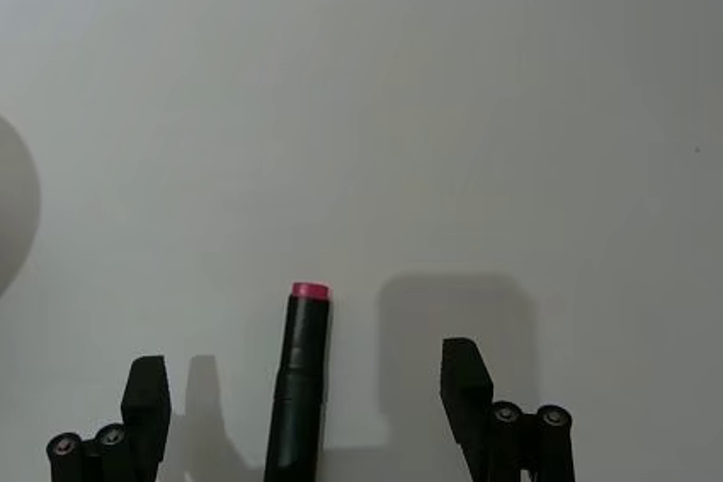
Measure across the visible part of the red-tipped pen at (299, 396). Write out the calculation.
Physical size ≈ 1.7 cm
Endpoints: (275, 394), (326, 400)
Size in the image = sqrt((326 - 275)^2 + (400 - 394)^2) = 51 px
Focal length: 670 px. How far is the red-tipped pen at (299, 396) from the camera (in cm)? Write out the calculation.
Distance = focal length * physical size / size in the image = 670 * 1.7 / 51 = 22.3 cm
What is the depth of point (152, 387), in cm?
15.3
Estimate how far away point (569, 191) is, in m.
0.258
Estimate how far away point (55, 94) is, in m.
0.264
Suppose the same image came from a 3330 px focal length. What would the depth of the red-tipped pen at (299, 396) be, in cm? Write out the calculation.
Distance = focal length * physical size / size in the image = 3330 * 1.7 / 51 = 111.0 cm
